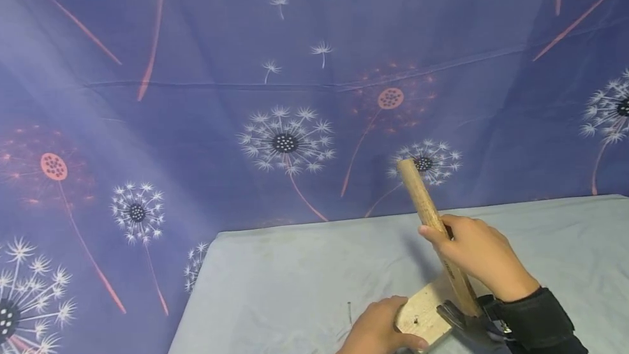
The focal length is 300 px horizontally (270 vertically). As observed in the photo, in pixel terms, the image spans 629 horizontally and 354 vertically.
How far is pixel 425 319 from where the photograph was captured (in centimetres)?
47.3

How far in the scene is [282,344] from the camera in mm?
523

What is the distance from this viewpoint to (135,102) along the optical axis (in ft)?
1.635

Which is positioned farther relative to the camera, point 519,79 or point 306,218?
point 306,218

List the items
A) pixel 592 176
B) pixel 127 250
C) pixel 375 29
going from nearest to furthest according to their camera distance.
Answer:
pixel 375 29 → pixel 127 250 → pixel 592 176

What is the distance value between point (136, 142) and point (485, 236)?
59.5cm

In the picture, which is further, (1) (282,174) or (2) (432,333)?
(1) (282,174)

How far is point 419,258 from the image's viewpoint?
0.602 metres

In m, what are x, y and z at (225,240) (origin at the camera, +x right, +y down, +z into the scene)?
(-0.226, 0.178, 0.766)

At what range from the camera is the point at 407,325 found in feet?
1.558

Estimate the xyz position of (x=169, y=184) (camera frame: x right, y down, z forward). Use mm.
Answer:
(-300, 16, 628)

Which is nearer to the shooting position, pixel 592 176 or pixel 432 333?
pixel 432 333

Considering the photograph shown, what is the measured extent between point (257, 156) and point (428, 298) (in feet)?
1.360

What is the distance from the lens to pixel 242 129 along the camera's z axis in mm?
528

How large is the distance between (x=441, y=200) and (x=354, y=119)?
318 mm

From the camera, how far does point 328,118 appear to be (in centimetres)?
50.8

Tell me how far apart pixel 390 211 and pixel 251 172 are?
33.0 centimetres

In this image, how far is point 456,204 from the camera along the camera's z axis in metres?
0.662

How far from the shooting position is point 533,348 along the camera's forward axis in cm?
30.5

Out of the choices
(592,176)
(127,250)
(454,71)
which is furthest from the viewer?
(592,176)

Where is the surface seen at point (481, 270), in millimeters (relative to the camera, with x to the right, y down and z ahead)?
(198, 123, 341)

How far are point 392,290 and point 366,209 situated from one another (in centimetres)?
20.0

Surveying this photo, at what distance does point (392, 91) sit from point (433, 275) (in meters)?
0.393
